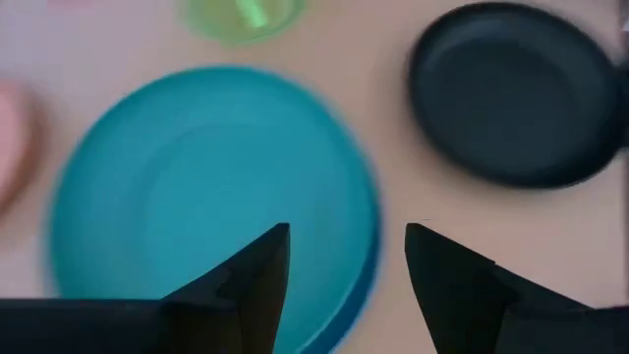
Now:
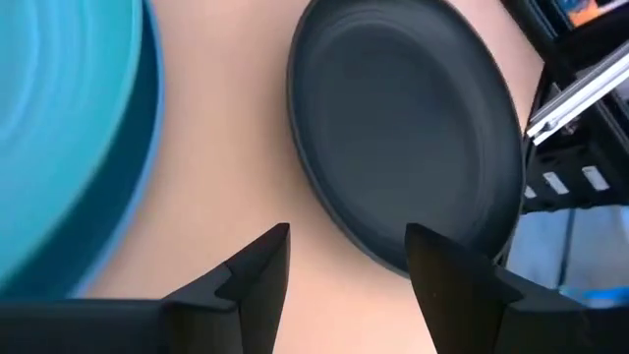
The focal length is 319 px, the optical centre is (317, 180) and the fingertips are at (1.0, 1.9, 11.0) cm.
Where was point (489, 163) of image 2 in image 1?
[586, 89]
